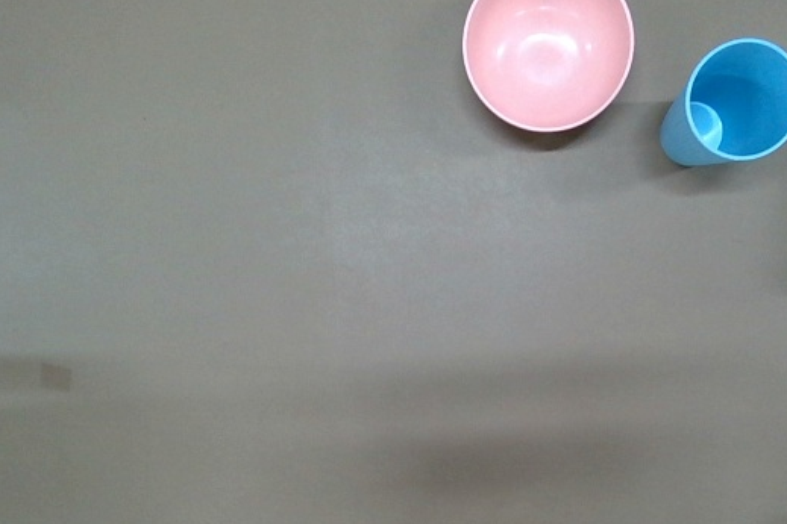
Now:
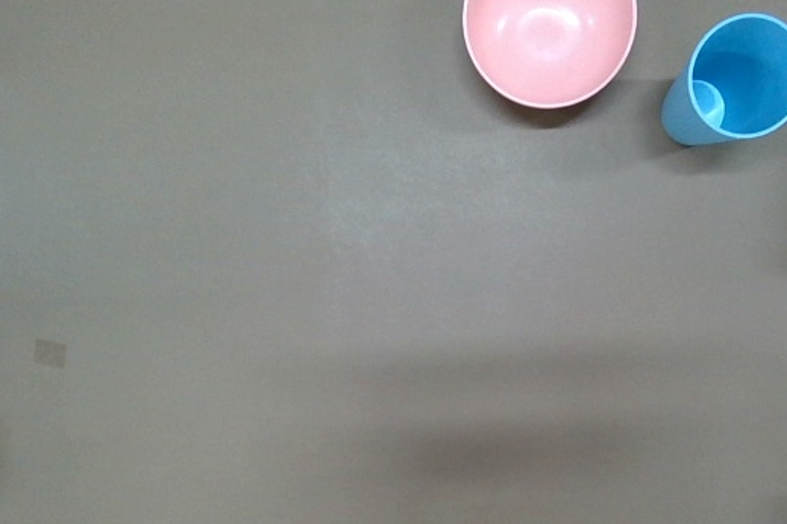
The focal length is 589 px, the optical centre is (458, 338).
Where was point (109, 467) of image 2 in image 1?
[114, 490]
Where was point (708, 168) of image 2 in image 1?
[708, 189]
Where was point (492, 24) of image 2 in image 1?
[491, 51]
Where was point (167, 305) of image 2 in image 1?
[172, 328]
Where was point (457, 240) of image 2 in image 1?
[459, 261]
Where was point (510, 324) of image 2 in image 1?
[513, 345]
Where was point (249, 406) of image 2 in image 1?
[253, 428]
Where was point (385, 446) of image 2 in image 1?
[390, 467]
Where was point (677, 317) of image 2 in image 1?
[679, 336]
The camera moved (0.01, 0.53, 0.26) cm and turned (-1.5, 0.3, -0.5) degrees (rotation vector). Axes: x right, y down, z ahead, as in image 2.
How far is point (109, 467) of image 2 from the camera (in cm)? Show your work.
Match in image 1: (114, 490)
Lens distortion: small
With the camera's turn undone = (114, 490) rotated by (1.5, -0.3, 0.5) degrees = (111, 471)
Disparity in y = 471 - 467 = 4 px, too small to triangulate
Depth by eye ≈ 57.3 cm
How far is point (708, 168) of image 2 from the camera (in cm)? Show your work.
Match in image 1: (708, 189)
Lens distortion: small
With the camera's turn undone = (708, 189) rotated by (1.5, -0.3, 0.5) degrees = (707, 175)
Disparity in y = 175 - 168 = 7 px, too small to triangulate
Depth by eye ≈ 51.6 cm
